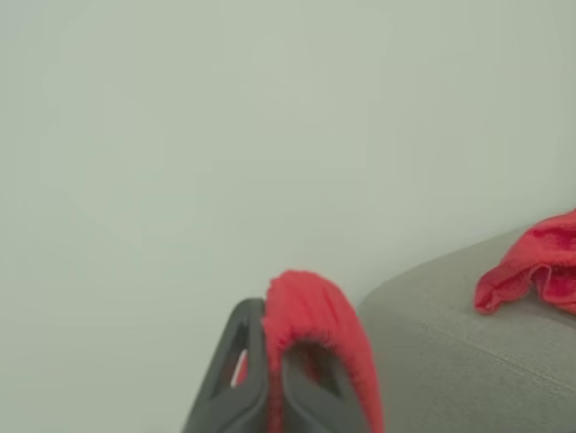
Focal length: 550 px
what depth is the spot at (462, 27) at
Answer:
~30.1 in
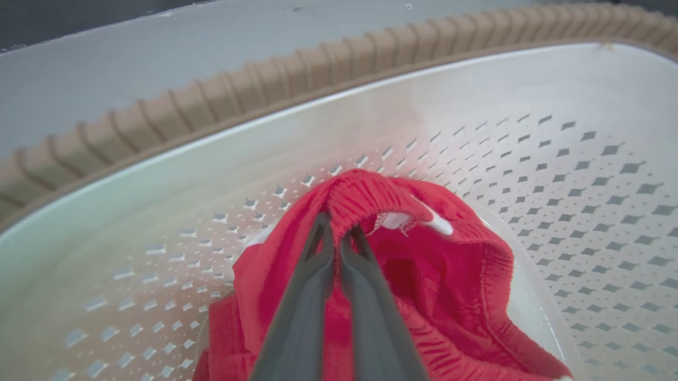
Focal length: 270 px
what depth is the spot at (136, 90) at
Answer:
~9.2 in
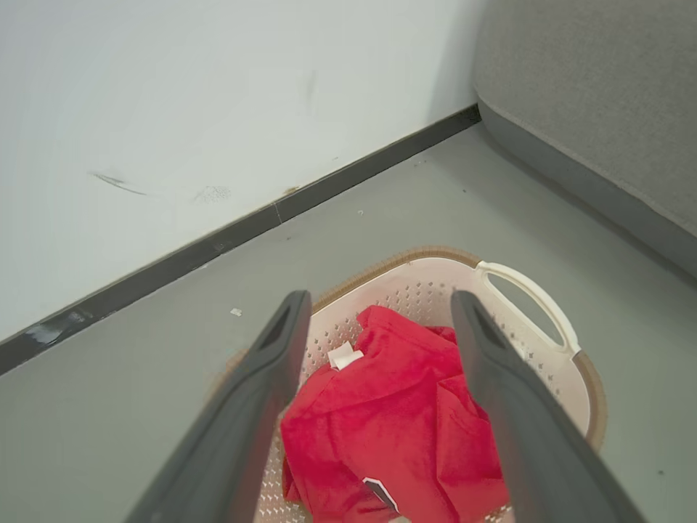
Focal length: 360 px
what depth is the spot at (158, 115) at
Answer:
~15.5 in
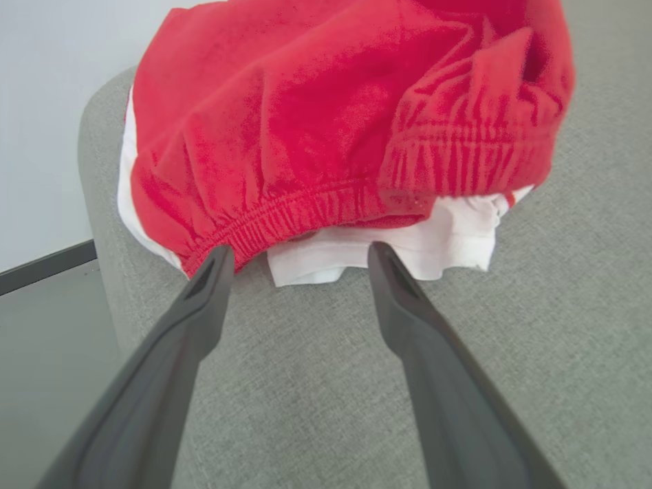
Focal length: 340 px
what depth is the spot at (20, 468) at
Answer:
~13.2 in
